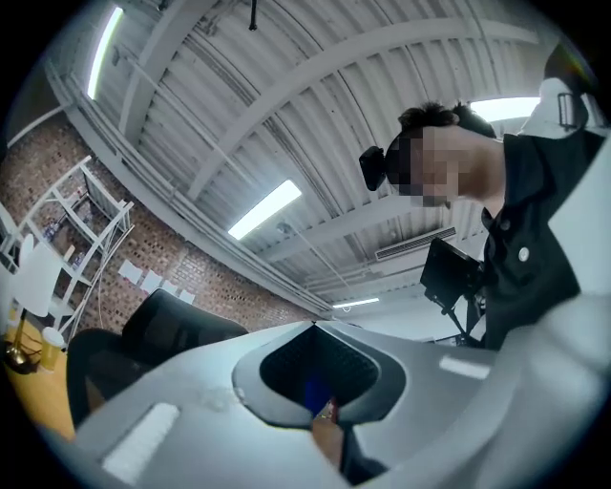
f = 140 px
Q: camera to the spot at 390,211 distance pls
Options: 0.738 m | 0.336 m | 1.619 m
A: 1.619 m
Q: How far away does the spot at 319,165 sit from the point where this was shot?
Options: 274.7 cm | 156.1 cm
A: 156.1 cm
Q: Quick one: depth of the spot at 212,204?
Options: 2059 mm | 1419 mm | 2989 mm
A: 2059 mm
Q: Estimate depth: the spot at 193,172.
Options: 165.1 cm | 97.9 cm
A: 165.1 cm
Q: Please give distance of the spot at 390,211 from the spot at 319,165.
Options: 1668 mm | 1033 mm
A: 1033 mm
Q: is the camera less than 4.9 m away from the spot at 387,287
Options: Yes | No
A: Yes
